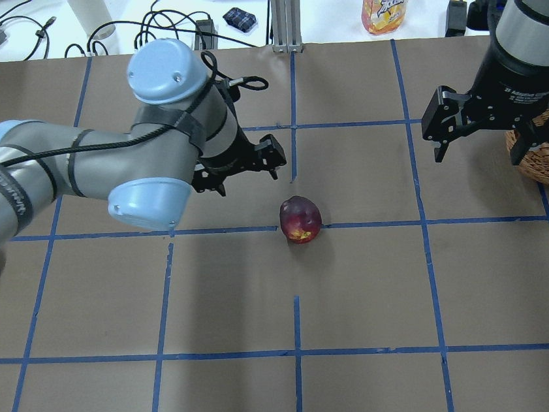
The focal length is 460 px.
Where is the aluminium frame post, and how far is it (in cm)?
(286, 35), 102.5 cm
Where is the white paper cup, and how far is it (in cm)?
(92, 14), 116.9 cm
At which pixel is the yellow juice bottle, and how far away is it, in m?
(378, 17), 1.139 m
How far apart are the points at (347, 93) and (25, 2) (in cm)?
99.1
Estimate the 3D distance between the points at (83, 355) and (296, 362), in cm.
37.4
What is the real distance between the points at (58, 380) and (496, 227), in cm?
83.8
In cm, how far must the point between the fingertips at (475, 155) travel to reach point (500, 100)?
13.3
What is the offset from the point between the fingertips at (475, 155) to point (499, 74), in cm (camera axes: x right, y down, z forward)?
-3.9, -5.0, -14.5
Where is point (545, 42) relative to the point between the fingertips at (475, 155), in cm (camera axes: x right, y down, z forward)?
-2.3, -5.9, -19.1
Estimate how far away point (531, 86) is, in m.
0.411
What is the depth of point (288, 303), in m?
0.824
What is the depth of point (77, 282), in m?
0.862
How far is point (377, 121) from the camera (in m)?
0.978
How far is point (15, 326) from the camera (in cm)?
83.2
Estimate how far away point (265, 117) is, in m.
0.995
